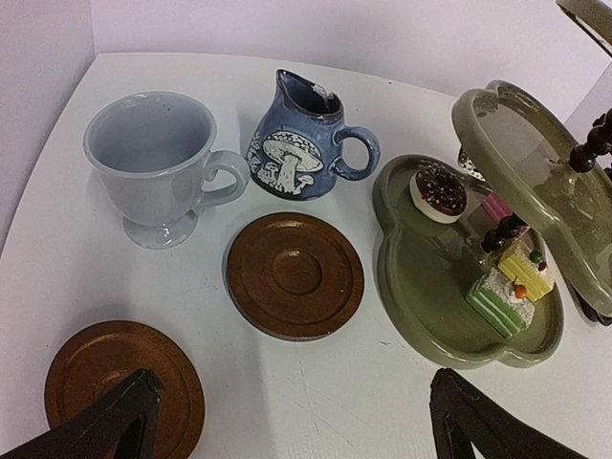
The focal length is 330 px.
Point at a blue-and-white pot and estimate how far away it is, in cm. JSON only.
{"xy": [301, 139], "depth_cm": 26.4}
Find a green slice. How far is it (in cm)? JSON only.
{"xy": [502, 298], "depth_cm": 24.9}
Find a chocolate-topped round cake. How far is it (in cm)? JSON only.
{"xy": [439, 193], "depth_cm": 31.1}
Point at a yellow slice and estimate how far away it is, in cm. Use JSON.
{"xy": [528, 273], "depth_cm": 28.9}
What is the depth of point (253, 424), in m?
0.186
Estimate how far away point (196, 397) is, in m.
0.182
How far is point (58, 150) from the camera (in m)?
0.276
